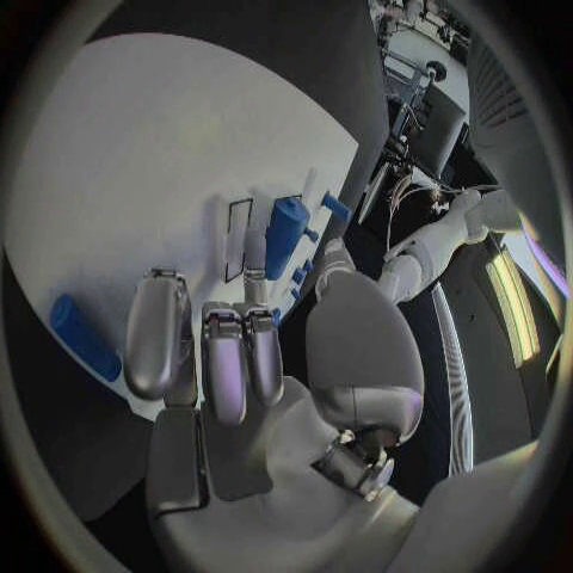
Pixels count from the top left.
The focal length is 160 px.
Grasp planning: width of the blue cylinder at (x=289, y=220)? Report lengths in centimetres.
It measures about 2.5 cm.

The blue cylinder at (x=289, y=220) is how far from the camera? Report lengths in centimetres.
Looks like 11.2 cm.

